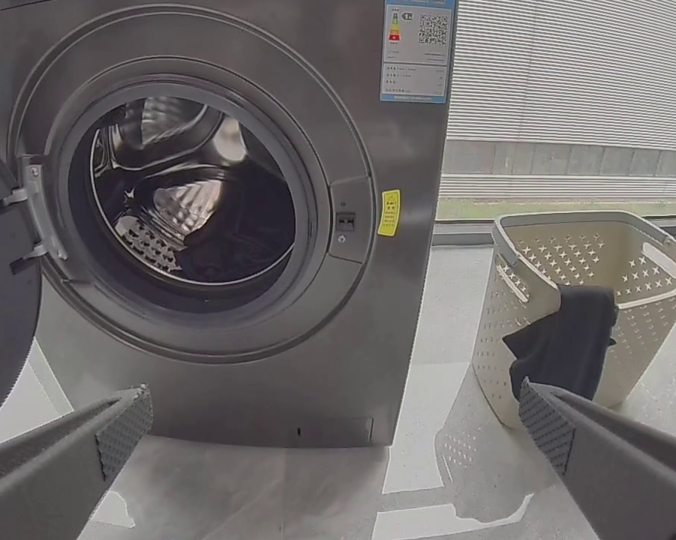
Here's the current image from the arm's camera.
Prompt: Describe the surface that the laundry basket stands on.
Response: A pale, shiny floor

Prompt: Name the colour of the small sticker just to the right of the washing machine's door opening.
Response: Yellow

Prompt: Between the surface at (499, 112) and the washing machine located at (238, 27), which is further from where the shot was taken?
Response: the surface at (499, 112)

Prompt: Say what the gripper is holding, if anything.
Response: The gripper isn't holding anything.

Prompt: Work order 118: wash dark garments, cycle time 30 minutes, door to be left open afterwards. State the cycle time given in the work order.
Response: The cycle time is 30 minutes.

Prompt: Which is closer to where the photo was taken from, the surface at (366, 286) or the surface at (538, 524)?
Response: the surface at (366, 286)

